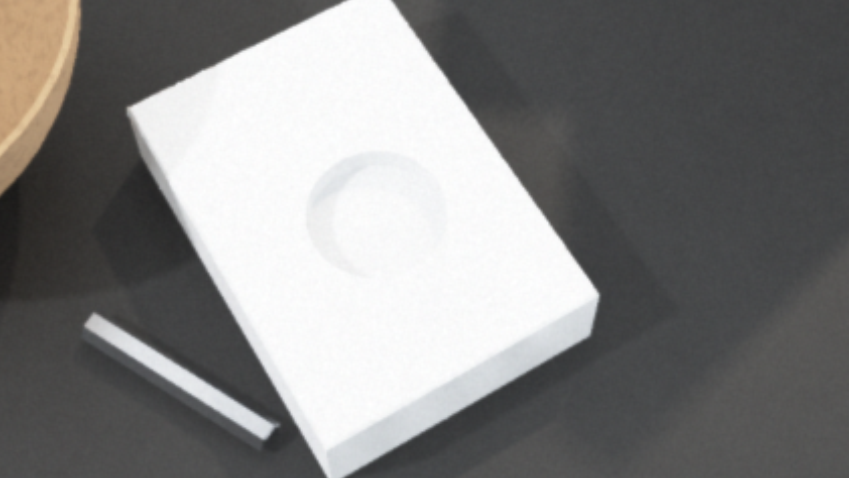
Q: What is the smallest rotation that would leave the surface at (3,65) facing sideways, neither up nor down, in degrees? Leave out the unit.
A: 41
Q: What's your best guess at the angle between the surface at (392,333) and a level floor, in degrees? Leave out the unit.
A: 0
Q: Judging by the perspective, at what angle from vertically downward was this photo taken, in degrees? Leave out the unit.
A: 26
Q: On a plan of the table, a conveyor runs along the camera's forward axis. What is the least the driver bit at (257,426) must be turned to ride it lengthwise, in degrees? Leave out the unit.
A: 58
